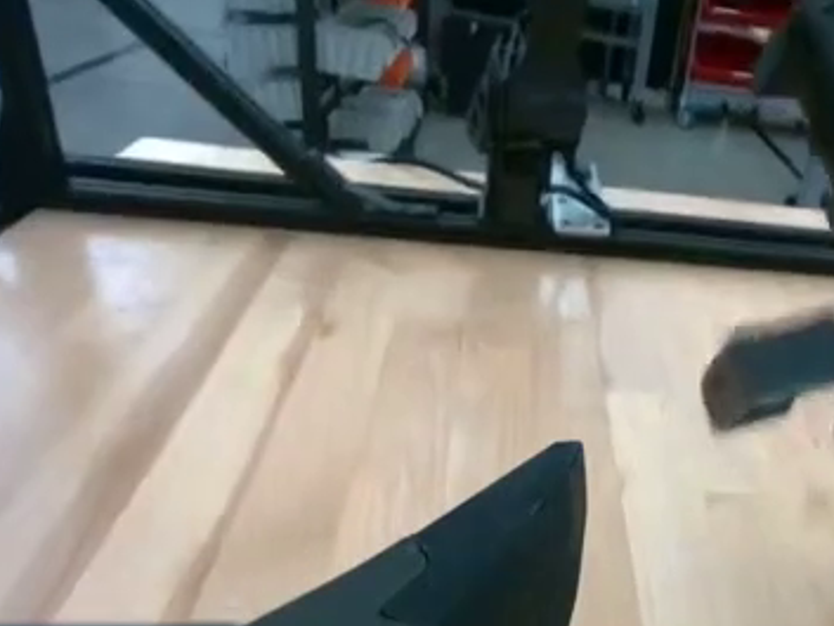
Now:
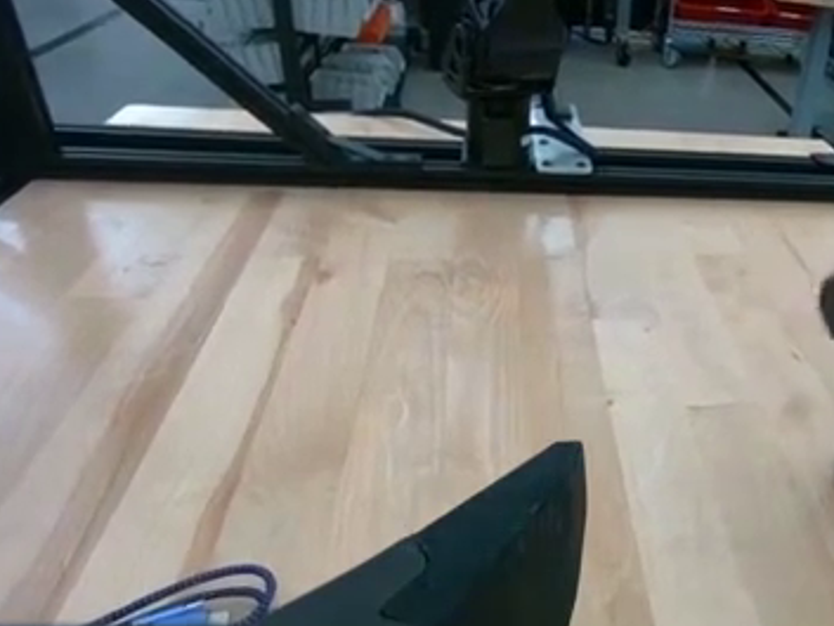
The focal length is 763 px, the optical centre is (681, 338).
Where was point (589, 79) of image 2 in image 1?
[605, 136]
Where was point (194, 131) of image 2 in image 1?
[207, 168]
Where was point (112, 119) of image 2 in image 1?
[124, 151]
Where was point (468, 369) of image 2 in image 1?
[473, 440]
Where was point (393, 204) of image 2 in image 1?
[404, 256]
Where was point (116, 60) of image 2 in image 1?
[135, 91]
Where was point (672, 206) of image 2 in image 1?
[690, 274]
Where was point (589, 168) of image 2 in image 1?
[607, 231]
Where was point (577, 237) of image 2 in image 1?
[592, 302]
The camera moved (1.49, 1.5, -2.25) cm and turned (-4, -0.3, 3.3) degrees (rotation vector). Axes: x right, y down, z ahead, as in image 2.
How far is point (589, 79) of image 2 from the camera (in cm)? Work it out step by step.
Same point in image 1: (605, 136)
Lens distortion: small
Without the rotation = (605, 136) rotated by (4, 0.3, -3.3) degrees = (594, 83)
Disparity in x = 594 − 589 = 5 px, too small to triangulate
Depth by eye ≈ 351.0 cm
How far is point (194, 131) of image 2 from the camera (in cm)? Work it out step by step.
Same point in image 1: (207, 168)
Lens distortion: small
Without the rotation = (207, 168) rotated by (4, 0.3, -3.3) degrees = (194, 140)
Disparity in y = 140 − 131 = 9 px, too small to triangulate
Depth by eye ≈ 65.0 cm
